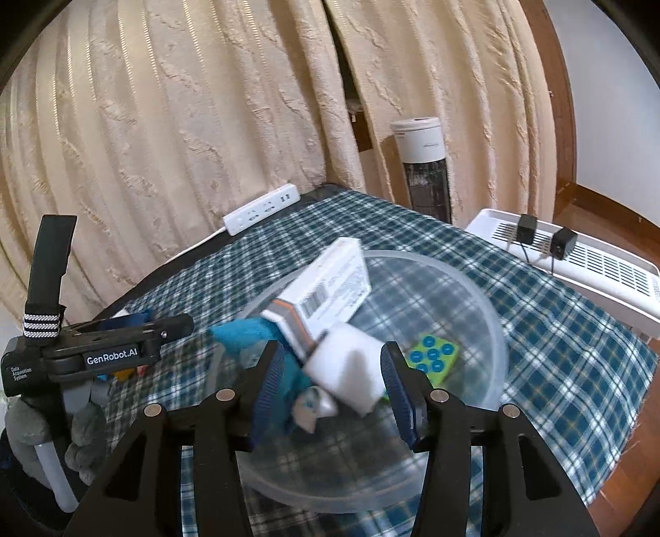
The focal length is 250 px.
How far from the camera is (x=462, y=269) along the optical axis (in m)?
0.234

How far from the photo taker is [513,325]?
164mm

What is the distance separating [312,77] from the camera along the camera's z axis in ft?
1.381

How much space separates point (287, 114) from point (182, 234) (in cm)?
37.8

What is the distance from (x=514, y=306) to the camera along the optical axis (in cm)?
17.7

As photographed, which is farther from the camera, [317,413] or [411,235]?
[411,235]

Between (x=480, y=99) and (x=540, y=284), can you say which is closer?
(x=540, y=284)

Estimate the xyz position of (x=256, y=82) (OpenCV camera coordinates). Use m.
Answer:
(-0.151, -0.404, 0.389)

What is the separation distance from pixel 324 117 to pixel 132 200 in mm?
472

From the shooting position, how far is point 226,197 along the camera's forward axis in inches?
21.19

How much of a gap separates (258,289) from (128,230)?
431 mm

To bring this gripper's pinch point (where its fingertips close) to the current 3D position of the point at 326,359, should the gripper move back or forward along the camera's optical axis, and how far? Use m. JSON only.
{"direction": "forward", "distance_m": 0.028}

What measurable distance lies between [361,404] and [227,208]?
21.54 inches

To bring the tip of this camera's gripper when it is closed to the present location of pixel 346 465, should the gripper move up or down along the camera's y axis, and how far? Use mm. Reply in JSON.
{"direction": "down", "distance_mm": 83}

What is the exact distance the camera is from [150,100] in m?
0.339

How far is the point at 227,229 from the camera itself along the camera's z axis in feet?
1.750

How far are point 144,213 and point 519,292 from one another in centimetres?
68.1

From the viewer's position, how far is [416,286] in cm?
24.0

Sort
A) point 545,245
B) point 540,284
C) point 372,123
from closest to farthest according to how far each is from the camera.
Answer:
point 540,284
point 545,245
point 372,123

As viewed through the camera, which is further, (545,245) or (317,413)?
(545,245)

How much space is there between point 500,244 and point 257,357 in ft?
1.633

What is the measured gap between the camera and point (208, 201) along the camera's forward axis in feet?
1.721

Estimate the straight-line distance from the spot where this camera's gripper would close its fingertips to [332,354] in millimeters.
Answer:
32

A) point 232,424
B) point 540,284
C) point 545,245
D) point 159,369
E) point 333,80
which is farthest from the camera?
point 333,80

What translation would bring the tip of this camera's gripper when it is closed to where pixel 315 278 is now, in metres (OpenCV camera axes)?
(-0.012, -0.038, 0.060)

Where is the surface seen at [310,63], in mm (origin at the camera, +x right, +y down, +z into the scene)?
(-41, -456, 391)

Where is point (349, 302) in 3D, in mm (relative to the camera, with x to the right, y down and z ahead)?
(17, 20, 225)
